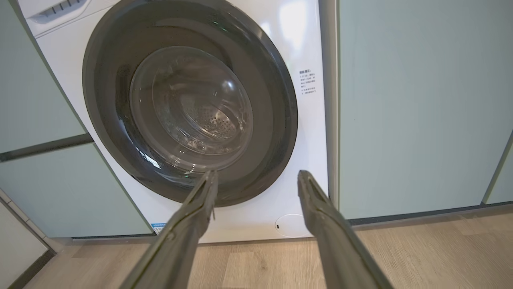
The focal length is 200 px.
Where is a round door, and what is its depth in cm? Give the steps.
Location: (188, 100)
Endpoints: (85, 103), (296, 103)
Size in the image = 296 − 85 = 211 px
True size ≈ 46.3 cm
Depth = focal length × true size ÷ size in the image = 200 × 46.3 ÷ 211 = 43.9 cm
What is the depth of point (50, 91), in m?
0.466
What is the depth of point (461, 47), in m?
0.368
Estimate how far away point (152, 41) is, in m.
0.384
